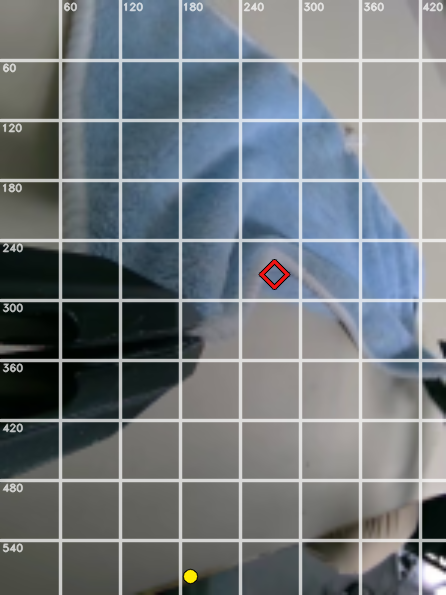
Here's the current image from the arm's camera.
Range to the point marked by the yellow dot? Approx. 0.207 metres.
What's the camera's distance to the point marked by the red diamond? Approx. 0.231 metres.
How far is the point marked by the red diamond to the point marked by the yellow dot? Approx. 0.183 metres.
